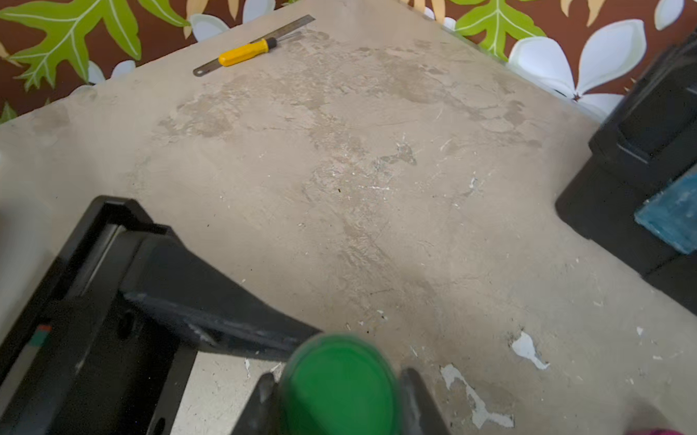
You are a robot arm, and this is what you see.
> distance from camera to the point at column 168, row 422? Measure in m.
0.140 m.
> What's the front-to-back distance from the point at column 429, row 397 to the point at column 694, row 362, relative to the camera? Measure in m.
0.242 m.
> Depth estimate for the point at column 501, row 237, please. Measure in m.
0.377 m.
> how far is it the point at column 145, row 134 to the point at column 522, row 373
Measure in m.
0.462 m.
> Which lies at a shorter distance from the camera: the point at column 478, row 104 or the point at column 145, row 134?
The point at column 145, row 134.
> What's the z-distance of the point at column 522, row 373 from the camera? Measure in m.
0.311 m.
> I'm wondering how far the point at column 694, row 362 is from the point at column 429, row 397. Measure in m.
0.379 m.
